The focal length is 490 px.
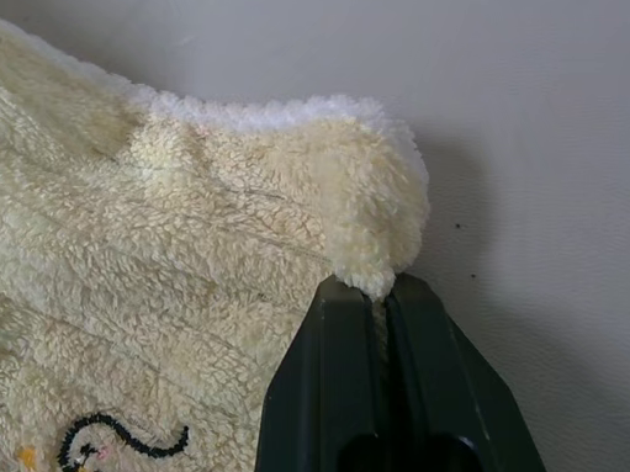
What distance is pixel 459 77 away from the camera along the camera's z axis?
11.1 cm

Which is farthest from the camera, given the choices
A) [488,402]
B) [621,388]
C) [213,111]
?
[213,111]

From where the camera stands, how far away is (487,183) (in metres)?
0.103

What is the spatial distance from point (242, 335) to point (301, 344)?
0.025m

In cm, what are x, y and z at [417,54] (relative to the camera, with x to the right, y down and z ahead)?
(2.5, -4.3, 11.6)

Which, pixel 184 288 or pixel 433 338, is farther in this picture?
pixel 184 288

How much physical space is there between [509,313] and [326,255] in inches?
1.53

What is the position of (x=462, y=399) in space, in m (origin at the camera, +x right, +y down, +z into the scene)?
(0.019, 0.022, 0.064)

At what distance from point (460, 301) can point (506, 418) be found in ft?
0.126

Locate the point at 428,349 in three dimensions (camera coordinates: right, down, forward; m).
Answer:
(0.016, 0.016, 0.070)

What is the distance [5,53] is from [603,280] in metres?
0.134

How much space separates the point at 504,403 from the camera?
0.065 m

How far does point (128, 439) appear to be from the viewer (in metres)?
0.095

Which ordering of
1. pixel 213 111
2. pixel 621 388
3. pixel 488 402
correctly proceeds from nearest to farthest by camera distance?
pixel 488 402
pixel 621 388
pixel 213 111

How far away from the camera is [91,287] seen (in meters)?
0.099

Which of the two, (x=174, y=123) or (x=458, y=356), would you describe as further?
(x=174, y=123)

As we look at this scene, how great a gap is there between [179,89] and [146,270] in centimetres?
6.0

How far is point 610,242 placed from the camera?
94 millimetres

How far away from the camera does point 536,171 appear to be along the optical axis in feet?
0.332

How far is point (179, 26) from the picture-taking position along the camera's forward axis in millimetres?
140

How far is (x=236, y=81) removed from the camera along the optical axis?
5.07 inches

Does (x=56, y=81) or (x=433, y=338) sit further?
(x=56, y=81)
